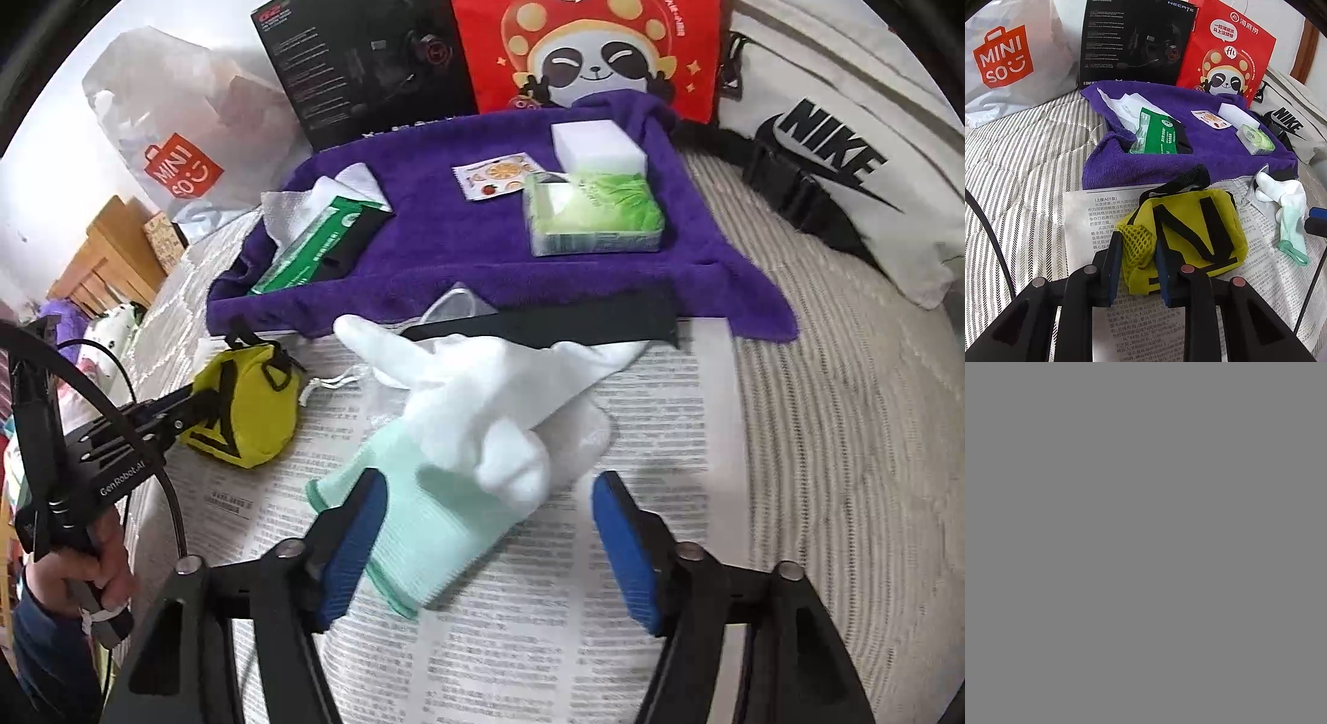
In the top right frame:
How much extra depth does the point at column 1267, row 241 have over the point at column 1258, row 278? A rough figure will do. ~0.03 metres
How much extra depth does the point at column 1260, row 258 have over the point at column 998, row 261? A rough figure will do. ~0.04 metres
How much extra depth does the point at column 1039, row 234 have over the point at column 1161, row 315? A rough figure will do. ~0.02 metres
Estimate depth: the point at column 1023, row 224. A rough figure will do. ~0.11 metres
